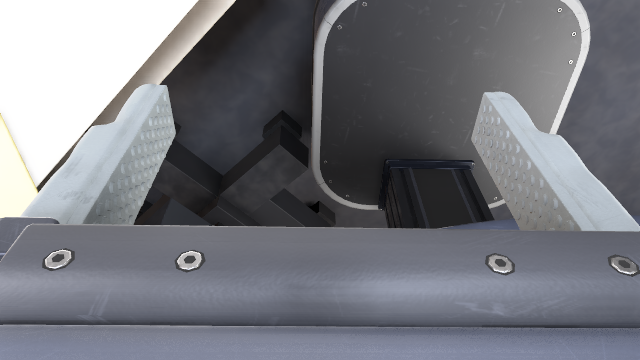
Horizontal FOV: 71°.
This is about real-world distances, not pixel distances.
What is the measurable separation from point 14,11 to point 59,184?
197 mm

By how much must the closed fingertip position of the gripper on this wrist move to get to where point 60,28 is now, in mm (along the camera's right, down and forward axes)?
(-148, -61, 89)

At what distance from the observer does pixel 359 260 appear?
0.073 m

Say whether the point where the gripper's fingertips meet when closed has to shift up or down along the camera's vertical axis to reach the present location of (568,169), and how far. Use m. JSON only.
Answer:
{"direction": "down", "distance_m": 0.022}

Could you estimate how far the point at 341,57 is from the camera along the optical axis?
30.28 inches

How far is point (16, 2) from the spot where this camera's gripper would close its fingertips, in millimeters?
198

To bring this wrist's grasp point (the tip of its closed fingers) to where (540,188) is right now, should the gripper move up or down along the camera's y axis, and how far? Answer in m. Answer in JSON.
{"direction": "down", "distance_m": 0.027}

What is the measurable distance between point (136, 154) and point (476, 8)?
0.723 metres

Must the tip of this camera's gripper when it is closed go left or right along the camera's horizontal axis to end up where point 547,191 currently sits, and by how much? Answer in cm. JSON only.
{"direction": "right", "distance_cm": 5.6}

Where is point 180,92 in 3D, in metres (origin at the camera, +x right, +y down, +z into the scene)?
(-0.337, -0.211, 1.077)

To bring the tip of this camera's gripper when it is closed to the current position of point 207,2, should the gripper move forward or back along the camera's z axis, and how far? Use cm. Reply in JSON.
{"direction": "forward", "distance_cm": 12.9}

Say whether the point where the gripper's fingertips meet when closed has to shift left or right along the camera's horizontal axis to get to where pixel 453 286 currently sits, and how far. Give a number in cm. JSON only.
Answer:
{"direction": "right", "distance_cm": 1.9}

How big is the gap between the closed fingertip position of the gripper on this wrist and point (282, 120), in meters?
0.920

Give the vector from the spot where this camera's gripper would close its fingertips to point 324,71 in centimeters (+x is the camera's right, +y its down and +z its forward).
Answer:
(0.6, -16.6, 62.2)

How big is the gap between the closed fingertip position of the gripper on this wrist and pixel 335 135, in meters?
0.703

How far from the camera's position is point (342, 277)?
7.0 cm

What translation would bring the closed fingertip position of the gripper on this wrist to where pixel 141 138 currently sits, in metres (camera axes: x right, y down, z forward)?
(-0.055, 0.012, -0.031)

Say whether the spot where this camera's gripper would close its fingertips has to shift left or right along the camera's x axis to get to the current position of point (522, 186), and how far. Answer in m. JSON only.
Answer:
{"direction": "right", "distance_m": 0.056}

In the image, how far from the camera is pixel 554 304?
67mm

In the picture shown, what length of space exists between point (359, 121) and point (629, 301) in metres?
0.788
